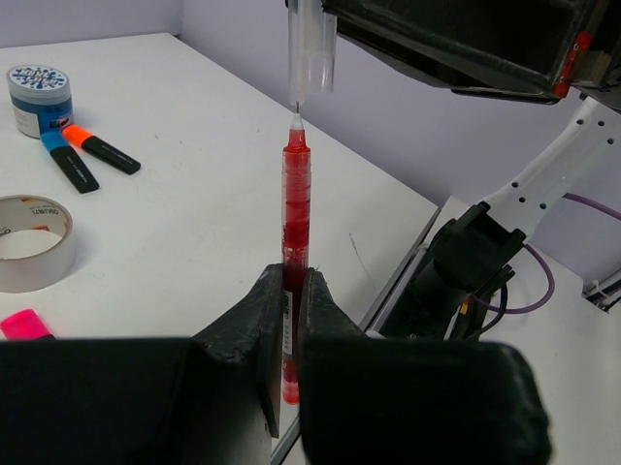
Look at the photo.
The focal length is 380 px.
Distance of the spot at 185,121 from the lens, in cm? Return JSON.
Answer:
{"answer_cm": 62.2}
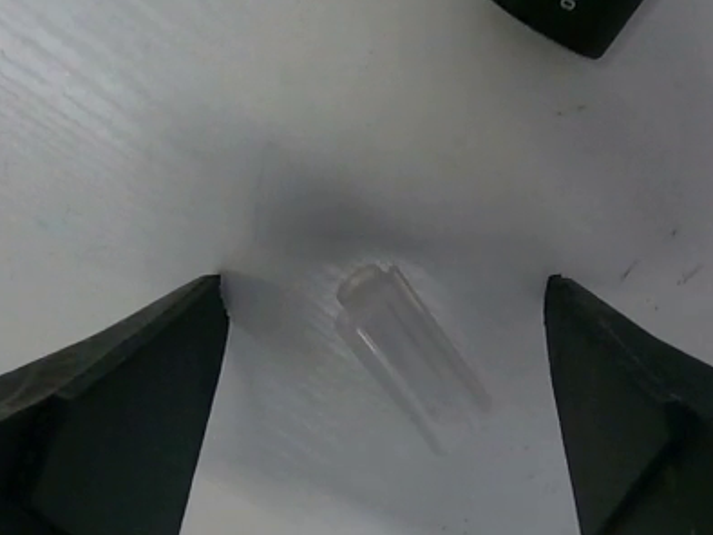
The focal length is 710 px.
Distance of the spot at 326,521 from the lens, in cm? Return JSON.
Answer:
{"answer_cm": 18.6}
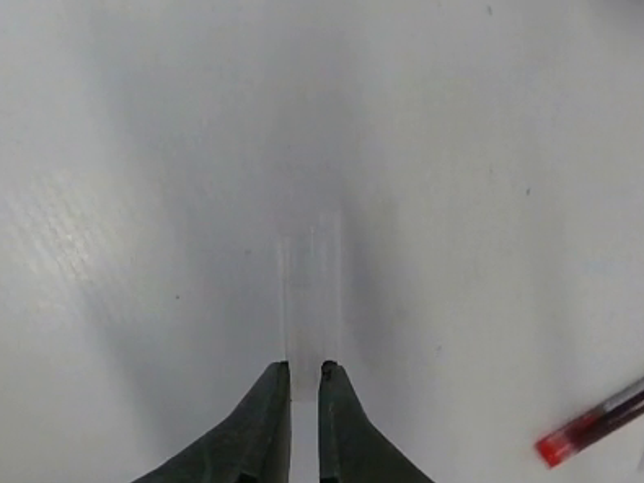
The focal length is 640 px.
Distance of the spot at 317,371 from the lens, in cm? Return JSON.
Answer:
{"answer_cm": 19.9}
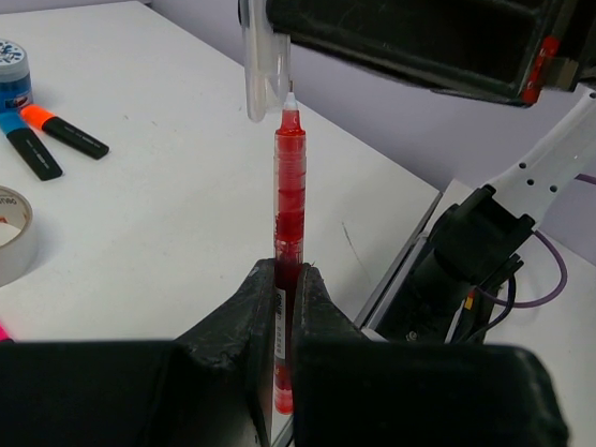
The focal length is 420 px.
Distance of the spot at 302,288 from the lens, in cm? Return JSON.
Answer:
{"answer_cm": 11.6}
